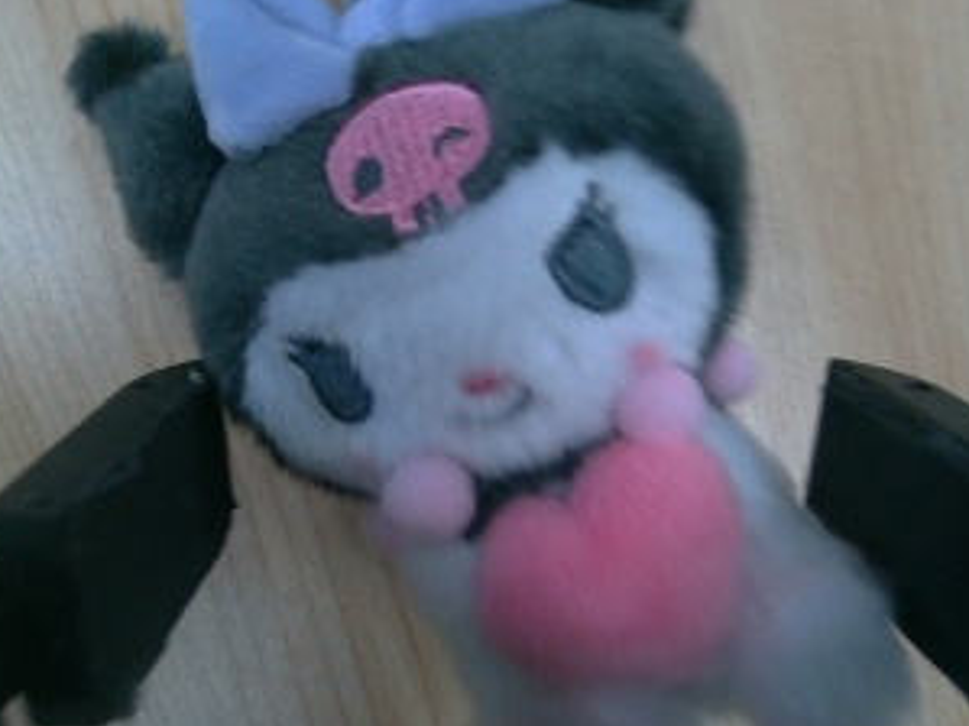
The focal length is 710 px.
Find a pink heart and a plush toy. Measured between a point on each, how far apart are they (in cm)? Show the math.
Pink heart: pixel (614, 568), depth ≈ 6.4 cm
Plush toy: pixel (481, 338), depth ≈ 6.9 cm
Offset across the image ≈ 2.4 cm
Depth offset = 6.9 − 6.4 = 0.5 cm
Straight-line distance = √(offset across the image² + depth offset²) = √(2.4² + 0.5²) = 2.5 cm
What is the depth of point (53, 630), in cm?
6.2
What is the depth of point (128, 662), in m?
0.070
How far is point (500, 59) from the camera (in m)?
0.070
